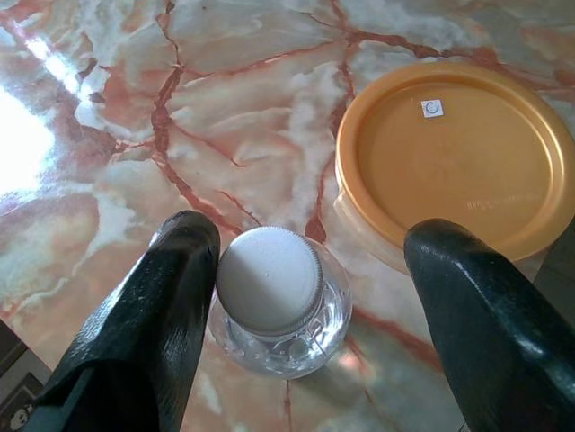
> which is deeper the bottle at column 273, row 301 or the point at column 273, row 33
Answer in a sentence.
Depth comparison of the bottle at column 273, row 301 and the point at column 273, row 33: the farther is the point at column 273, row 33.
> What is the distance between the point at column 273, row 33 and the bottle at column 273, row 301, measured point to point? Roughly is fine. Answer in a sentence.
The distance separating the point at column 273, row 33 and the bottle at column 273, row 301 is roughly 29 centimeters.
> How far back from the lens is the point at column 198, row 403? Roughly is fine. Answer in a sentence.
The point at column 198, row 403 appears at a camera distance of 20 centimeters.
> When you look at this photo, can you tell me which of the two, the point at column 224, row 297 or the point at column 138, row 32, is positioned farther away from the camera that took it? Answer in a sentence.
Depth comparison of the point at column 224, row 297 and the point at column 138, row 32: the farther is the point at column 138, row 32.
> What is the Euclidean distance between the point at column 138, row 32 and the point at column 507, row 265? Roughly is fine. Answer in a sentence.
The real-world distance between the point at column 138, row 32 and the point at column 507, row 265 is approximately 36 centimeters.
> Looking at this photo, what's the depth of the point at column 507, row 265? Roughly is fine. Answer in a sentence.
In this image, the depth of the point at column 507, row 265 is roughly 7 centimeters.
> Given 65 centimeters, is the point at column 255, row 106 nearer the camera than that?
yes
